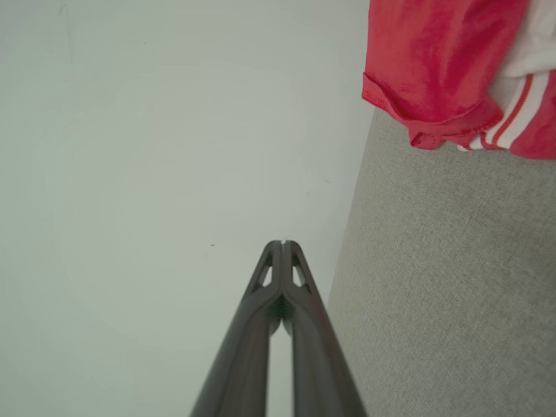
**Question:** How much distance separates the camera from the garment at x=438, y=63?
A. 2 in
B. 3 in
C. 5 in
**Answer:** C

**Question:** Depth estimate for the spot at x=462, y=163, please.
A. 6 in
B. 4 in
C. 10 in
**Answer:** A

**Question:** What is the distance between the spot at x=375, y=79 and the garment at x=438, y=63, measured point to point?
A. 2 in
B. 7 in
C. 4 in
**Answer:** A

